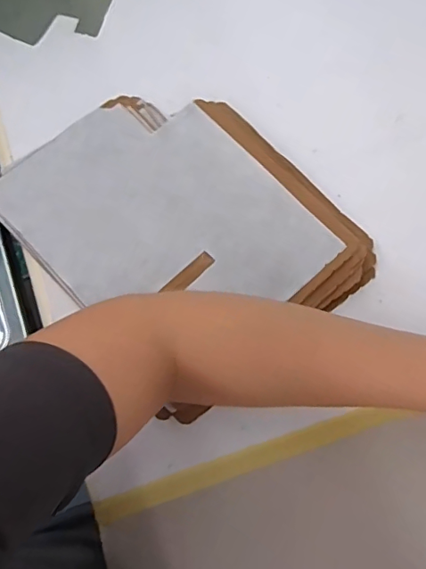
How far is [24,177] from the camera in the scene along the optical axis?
16.45 inches

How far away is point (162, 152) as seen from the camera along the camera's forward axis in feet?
1.42

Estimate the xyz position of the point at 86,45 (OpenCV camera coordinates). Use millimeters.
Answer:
(-123, -234, 495)

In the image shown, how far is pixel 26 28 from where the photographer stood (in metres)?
0.49

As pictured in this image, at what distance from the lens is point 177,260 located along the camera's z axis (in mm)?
399

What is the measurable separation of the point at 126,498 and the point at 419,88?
42.7 cm

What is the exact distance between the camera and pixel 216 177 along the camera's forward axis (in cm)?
42.1

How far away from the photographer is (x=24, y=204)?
0.41 meters

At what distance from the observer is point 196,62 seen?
48.6cm

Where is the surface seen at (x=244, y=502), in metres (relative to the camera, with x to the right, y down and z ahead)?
(0.023, 0.157, 0.363)

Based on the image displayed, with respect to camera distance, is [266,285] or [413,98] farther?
[413,98]

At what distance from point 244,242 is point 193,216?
1.82 inches

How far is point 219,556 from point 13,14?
51.8 cm

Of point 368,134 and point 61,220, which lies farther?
point 368,134

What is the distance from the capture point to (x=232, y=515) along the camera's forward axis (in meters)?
0.36

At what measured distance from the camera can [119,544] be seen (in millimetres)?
345

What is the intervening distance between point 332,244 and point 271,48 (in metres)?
0.22

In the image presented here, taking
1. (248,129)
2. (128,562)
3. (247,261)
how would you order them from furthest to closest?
(248,129) → (247,261) → (128,562)

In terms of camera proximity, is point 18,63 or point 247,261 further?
point 18,63

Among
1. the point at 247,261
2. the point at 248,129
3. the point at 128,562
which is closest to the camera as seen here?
the point at 128,562

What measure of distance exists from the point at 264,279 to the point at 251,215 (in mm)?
55

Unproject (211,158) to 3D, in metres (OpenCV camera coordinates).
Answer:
(-0.001, -0.107, 0.429)
